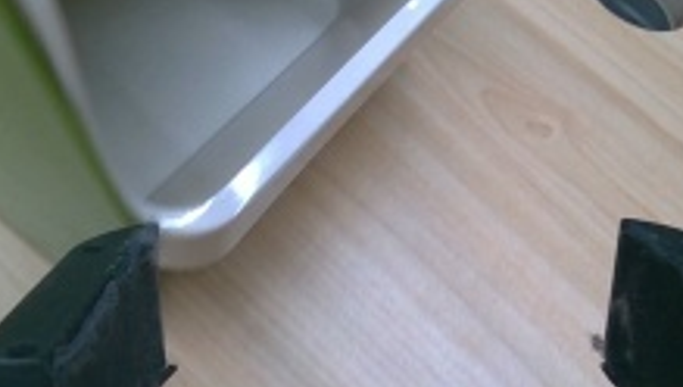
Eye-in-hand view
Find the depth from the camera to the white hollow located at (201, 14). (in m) approx. 0.246 m
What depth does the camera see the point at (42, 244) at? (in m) approx. 0.182 m
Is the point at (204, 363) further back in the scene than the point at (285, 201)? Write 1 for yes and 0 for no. 0
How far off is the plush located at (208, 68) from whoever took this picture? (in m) no plush visible
